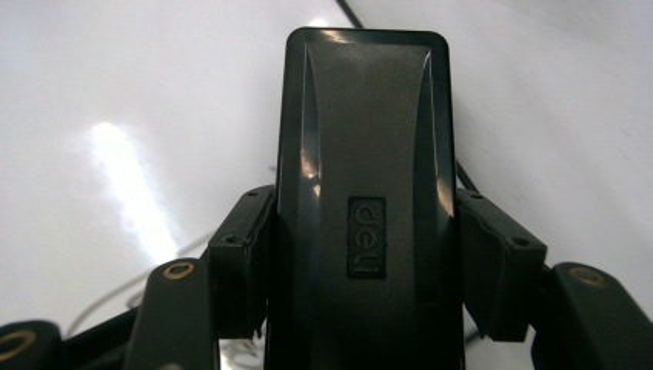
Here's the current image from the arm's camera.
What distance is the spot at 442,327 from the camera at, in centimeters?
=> 7.2cm.
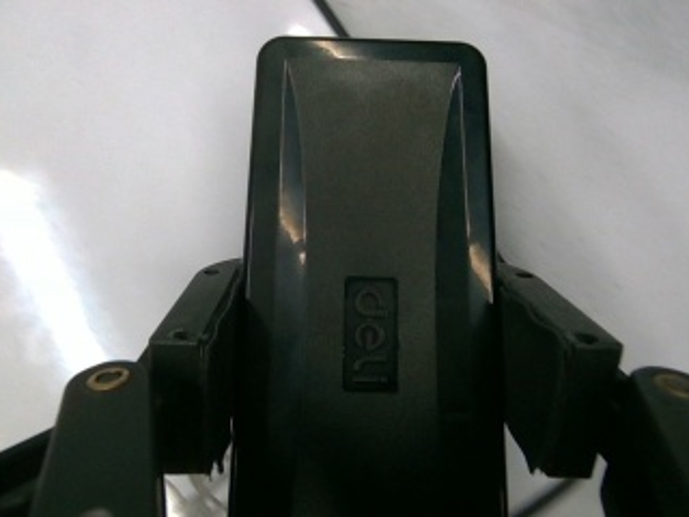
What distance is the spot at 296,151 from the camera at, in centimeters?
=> 8.2cm.
